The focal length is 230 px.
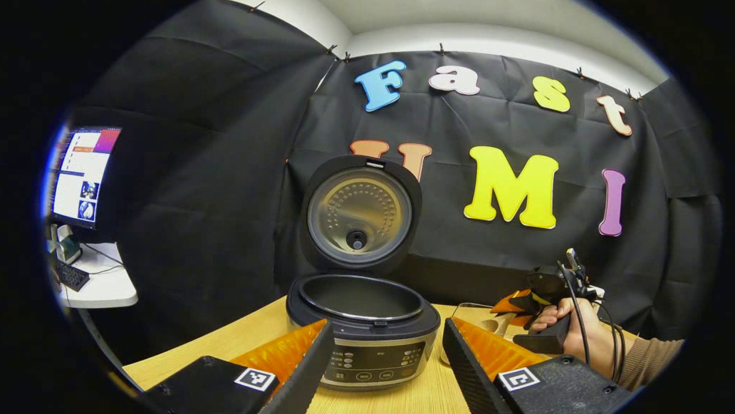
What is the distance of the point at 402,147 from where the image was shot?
0.82 metres

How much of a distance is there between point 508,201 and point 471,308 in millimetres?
430

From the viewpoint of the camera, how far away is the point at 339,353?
18.4cm

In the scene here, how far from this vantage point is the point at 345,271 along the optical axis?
0.40 metres

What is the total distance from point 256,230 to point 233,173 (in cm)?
26.7

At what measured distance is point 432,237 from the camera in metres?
0.70

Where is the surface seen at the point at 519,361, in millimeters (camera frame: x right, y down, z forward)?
(67, 78, 61)

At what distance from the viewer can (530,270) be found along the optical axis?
58.4 centimetres

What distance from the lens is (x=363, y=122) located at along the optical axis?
0.91 m

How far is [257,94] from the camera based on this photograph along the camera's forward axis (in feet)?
2.56

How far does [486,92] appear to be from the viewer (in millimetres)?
735

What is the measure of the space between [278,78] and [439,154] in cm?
82.8

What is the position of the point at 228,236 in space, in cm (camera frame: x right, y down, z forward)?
(-53.2, 10.9, 73.4)

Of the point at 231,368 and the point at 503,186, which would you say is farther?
the point at 503,186

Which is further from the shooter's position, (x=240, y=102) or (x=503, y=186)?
(x=240, y=102)

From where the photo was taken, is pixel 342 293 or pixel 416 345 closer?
pixel 416 345

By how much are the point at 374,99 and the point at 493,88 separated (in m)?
0.52

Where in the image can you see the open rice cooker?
[363,311]
